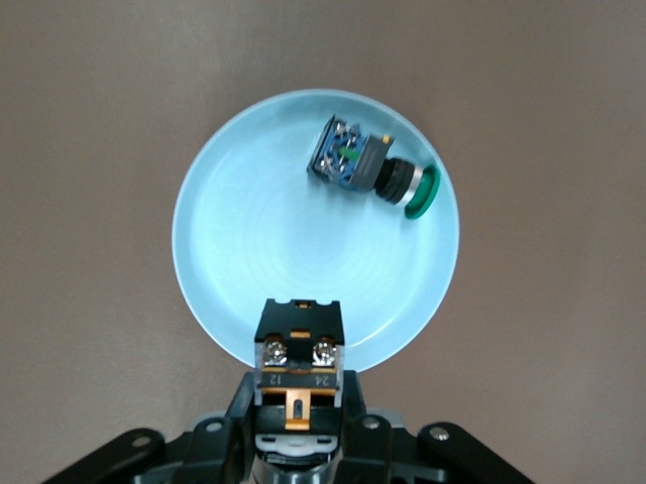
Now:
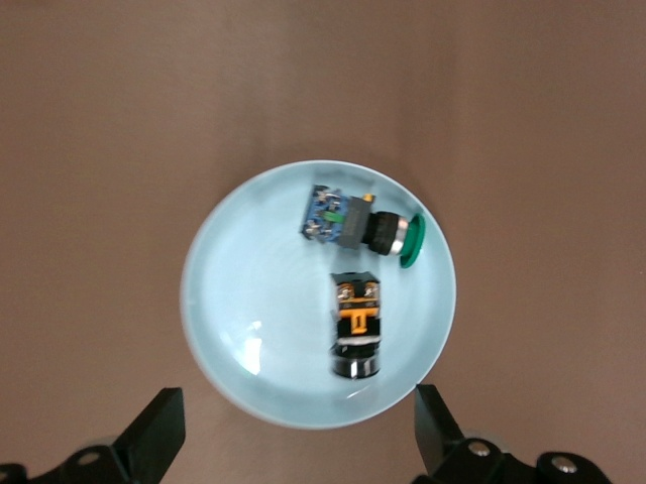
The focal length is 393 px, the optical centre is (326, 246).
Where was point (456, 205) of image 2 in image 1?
[465, 165]
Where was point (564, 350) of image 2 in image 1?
[544, 323]
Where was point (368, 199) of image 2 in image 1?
[386, 140]
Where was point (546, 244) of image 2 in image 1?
[542, 217]
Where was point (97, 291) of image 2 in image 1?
[68, 207]
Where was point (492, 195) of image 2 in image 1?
[500, 159]
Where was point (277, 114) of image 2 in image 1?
[297, 37]
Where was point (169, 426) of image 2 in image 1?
on the gripper
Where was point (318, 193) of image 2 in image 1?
[335, 125]
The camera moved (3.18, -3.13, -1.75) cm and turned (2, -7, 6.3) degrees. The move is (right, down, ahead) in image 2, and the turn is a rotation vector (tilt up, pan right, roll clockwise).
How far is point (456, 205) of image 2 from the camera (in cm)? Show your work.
Match in image 1: (465, 165)
Lens distortion: small
Corrected for the turn = (465, 165) rotated by (-2, 7, -6.3) degrees = (511, 157)
Parallax in x = 511 - 456 = 55 px
Pixels from centre = 511 - 326 = 185 px
Depth = (focal length × move right - pixels from centre × move ahead) / parallax = (393 × 3.18 - 185 × (-1.75)) / 55 = (1249.74 - (-323.75)) / 55 = 1573.49 / 55 = 28.6 cm
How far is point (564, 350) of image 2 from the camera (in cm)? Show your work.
Match in image 1: (544, 323)
Lens distortion: small
Corrected for the turn = (544, 323) rotated by (-2, 7, -6.3) degrees = (622, 315)
Parallax in x = 622 - 564 = 58 px
Pixels from centre = 622 - 326 = 296 px
Depth = (focal length × move right - pixels from centre × move ahead) / parallax = (393 × 3.18 - 296 × (-1.75)) / 58 = (1249.74 - (-518)) / 58 = 1767.74 / 58 = 30.5 cm
